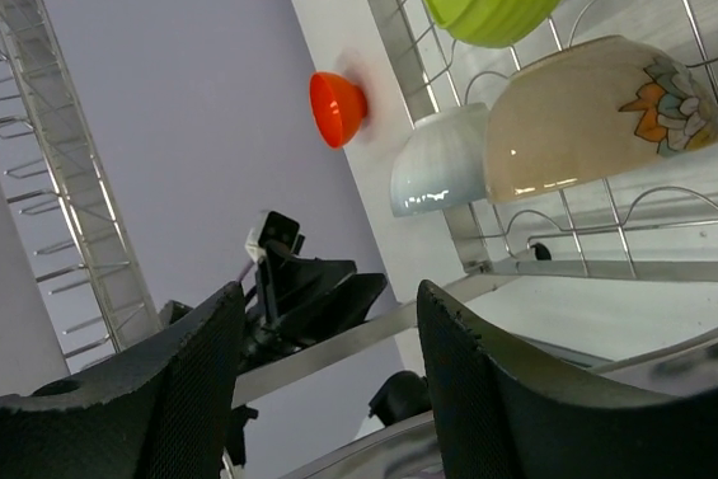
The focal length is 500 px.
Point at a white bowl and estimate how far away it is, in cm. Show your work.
Position in the image: (437, 174)
Edge pixels: (437, 210), (440, 112)
Size in the image = √((440 − 437)² + (210 − 112)²) = 98 px
True size ≈ 6.9 cm
Distance = focal length × true size / size in the image = 500 × 6.9 / 98 = 35.2 cm
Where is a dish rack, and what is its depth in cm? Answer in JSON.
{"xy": [26, 97], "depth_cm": 35.6}
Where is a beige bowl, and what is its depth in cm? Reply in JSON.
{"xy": [608, 107], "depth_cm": 20.9}
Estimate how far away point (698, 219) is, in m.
0.31
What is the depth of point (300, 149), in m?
0.89
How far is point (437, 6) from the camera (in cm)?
32.9
